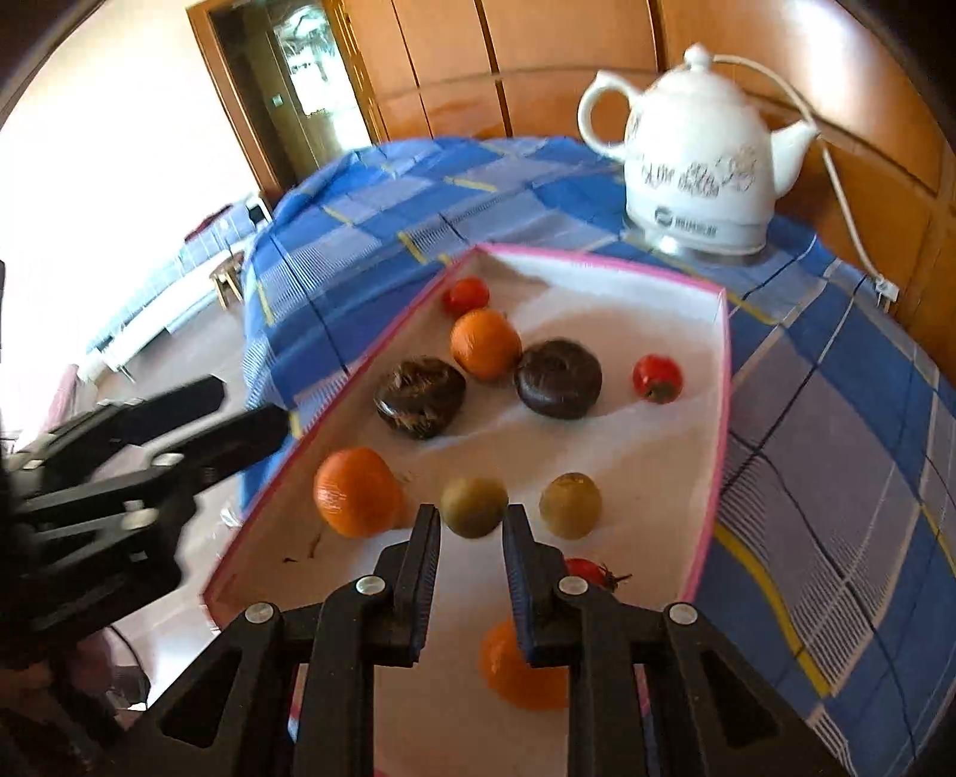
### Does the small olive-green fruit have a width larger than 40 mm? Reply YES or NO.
NO

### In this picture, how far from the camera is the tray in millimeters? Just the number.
154

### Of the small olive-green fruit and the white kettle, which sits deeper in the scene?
white kettle

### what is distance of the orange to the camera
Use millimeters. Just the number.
144

